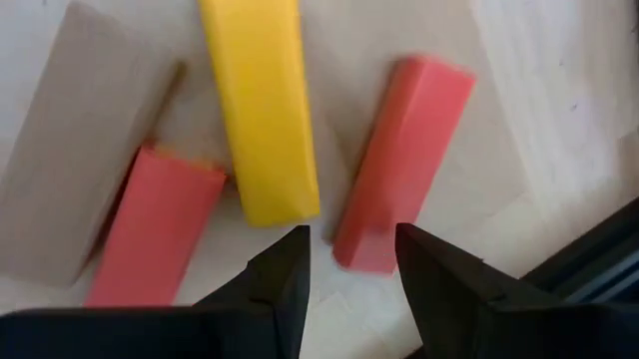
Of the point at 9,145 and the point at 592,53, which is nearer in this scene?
the point at 9,145

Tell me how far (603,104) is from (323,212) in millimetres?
126

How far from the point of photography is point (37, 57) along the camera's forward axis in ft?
0.274

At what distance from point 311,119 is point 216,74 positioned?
0.109 feet

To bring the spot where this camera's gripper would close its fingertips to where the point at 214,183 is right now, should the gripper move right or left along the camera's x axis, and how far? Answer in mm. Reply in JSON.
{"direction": "left", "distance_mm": 42}

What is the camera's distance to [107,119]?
0.276 ft

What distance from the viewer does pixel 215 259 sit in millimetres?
117

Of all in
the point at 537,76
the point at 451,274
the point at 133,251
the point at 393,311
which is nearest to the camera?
the point at 451,274

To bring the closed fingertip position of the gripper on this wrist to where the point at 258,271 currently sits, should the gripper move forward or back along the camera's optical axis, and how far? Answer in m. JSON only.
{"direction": "back", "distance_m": 0.039}

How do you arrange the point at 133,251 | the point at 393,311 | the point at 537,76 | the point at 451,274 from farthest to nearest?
1. the point at 393,311
2. the point at 537,76
3. the point at 133,251
4. the point at 451,274

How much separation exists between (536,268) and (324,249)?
4.45 inches

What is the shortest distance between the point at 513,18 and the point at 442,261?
0.304 ft

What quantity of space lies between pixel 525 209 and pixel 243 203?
12.6 centimetres

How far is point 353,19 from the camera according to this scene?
99 millimetres

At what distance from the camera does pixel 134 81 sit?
8.4 centimetres

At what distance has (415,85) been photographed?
0.099 m

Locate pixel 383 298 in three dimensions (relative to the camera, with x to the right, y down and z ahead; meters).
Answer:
(0.027, 0.052, 0.143)

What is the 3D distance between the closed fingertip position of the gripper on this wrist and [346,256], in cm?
1.2

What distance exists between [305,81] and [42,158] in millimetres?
74

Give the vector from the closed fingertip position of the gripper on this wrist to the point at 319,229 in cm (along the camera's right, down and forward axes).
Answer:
(-1.2, 0.0, 1.4)

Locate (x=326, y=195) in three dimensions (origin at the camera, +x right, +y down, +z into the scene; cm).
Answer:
(0.2, 0.5, 11.8)

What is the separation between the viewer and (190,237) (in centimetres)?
9.9

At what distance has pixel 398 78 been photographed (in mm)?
105

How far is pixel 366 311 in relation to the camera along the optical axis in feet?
0.472

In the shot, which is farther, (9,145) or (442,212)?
(442,212)

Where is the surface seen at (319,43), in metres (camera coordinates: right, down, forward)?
(-0.001, -0.043, 0.099)

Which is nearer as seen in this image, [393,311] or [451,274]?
[451,274]
